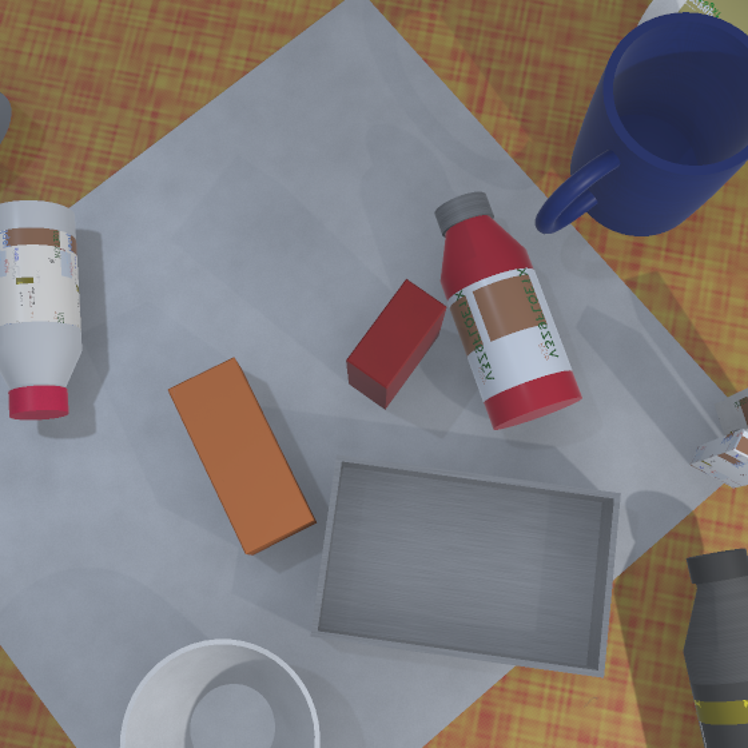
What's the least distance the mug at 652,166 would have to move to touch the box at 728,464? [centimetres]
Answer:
11.9
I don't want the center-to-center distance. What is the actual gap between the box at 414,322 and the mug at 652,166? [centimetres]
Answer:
6.7
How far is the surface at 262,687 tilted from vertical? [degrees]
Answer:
31
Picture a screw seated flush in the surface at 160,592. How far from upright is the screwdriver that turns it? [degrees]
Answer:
0
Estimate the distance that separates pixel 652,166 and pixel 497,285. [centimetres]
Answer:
9.6
